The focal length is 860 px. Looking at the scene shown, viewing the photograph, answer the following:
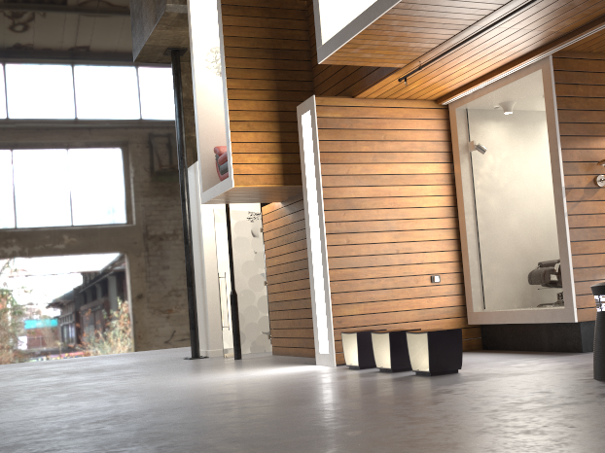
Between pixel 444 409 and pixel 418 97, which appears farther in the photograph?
pixel 418 97

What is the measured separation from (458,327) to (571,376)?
12.5ft

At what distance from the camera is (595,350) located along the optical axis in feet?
19.9

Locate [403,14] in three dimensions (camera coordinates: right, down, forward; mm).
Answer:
(846, -1779, 7216)

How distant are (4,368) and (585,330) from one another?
37.4 feet

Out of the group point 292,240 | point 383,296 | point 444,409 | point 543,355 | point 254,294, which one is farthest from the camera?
point 254,294

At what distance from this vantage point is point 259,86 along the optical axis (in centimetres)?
1092

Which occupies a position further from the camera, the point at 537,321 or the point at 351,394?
the point at 537,321

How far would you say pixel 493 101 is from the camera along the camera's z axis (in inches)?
396

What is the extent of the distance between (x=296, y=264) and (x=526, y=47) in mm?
4848

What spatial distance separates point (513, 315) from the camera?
932 cm

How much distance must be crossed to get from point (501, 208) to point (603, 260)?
2024 mm

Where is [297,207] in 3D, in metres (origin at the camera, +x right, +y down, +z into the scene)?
(-0.07, -0.26, 11.89)

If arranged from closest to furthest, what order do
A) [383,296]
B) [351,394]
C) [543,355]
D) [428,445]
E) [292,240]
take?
[428,445], [351,394], [543,355], [383,296], [292,240]

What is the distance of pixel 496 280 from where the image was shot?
33.6 feet

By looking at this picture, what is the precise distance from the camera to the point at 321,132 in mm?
9846

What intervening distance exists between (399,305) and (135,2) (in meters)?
7.63

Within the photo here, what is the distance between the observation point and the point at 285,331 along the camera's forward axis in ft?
41.1

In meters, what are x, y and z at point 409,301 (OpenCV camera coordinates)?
(1.25, 0.88, 9.99)

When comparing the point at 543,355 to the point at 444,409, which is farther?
the point at 543,355

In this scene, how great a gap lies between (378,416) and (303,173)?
5.44m

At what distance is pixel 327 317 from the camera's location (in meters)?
9.72

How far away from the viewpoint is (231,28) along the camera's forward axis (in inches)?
428
